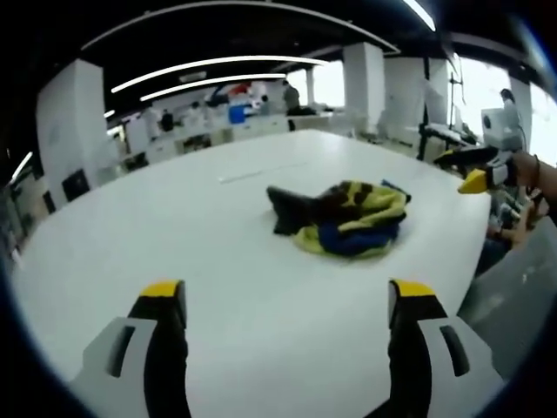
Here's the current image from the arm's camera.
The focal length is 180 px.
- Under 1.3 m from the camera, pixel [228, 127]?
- no
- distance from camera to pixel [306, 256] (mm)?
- 258 mm
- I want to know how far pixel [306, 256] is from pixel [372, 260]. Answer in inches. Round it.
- 4 in
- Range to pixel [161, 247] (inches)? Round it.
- 11 in
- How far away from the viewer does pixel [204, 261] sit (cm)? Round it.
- 25 cm
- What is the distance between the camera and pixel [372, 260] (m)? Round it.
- 0.23 m
